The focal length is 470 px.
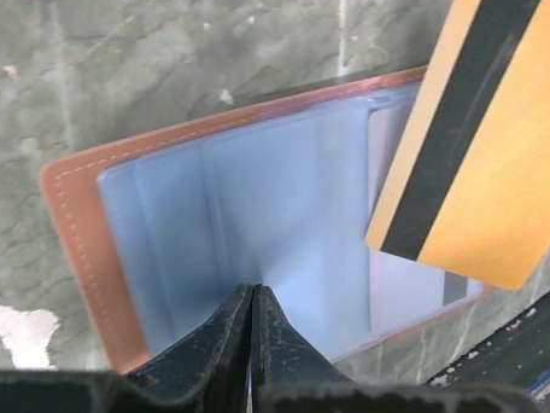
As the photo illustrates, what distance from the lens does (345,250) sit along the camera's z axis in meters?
0.163

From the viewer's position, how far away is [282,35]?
5.27 inches

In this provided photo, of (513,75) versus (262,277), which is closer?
(513,75)

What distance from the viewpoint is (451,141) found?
0.135 m

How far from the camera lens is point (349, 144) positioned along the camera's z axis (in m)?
0.149

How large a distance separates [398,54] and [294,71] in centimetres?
3.7

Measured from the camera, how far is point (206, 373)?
0.079m

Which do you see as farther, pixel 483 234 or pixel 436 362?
pixel 436 362

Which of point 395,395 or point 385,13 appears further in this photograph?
point 385,13

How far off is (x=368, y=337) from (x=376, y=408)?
16.3 cm

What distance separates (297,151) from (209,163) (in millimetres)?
27

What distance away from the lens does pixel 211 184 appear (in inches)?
5.27

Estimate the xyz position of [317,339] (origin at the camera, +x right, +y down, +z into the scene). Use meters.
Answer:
(0.016, 0.050, 0.174)

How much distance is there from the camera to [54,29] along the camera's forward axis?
0.110 meters

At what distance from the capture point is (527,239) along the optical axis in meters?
0.142

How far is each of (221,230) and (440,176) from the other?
67 mm

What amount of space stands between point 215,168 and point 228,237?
0.072 ft

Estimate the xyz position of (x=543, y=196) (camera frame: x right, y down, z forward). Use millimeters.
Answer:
(76, -3, 134)

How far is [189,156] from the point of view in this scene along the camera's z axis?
0.423 ft

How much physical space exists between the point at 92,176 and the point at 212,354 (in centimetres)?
6.0

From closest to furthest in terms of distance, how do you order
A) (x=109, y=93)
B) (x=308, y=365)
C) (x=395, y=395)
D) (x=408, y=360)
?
(x=395, y=395), (x=308, y=365), (x=109, y=93), (x=408, y=360)

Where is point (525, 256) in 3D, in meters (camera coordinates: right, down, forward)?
(0.077, 0.016, 0.145)

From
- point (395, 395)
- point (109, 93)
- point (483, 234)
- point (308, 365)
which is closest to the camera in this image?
point (395, 395)
